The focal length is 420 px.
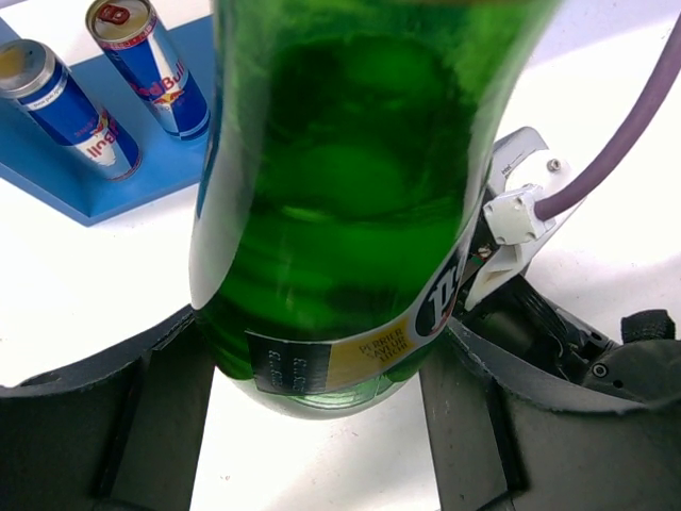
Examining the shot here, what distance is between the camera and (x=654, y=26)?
45.9 centimetres

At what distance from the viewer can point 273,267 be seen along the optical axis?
0.260 feet

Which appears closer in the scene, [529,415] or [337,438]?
[529,415]

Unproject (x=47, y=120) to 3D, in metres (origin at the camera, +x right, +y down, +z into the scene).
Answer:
(-0.230, -0.108, 0.325)

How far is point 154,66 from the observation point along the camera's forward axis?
337 millimetres

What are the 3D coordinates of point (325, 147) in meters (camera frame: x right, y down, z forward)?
(-0.002, -0.018, 0.066)

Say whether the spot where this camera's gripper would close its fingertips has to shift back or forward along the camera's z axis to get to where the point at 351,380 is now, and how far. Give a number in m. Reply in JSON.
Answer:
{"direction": "back", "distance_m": 0.051}

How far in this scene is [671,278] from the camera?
1.223 ft

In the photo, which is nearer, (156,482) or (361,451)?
(156,482)

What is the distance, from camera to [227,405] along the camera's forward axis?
0.358 meters

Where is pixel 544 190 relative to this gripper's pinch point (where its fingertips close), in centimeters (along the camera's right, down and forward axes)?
(9.2, -4.6, 2.5)

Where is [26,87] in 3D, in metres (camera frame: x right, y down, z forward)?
(-0.226, -0.123, 0.298)

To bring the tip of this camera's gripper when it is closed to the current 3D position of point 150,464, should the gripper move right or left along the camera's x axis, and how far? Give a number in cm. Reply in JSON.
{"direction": "left", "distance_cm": 3.6}

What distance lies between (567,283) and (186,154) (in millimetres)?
391

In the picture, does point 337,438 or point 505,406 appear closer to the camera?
point 505,406

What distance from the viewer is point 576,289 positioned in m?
0.375

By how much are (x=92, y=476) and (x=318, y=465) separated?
0.302 m

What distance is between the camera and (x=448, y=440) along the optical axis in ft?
0.357

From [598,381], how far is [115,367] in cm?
18.4

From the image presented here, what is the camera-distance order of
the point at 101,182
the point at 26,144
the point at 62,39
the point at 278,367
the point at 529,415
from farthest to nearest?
1. the point at 62,39
2. the point at 101,182
3. the point at 26,144
4. the point at 278,367
5. the point at 529,415

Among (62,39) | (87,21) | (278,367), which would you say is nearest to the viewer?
(278,367)

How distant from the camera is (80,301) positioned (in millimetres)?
394

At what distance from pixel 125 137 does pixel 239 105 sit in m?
0.391

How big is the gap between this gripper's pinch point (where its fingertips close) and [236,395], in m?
0.248

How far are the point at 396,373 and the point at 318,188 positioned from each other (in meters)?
0.056

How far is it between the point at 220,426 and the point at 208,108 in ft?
1.015

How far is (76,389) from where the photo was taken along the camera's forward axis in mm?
68
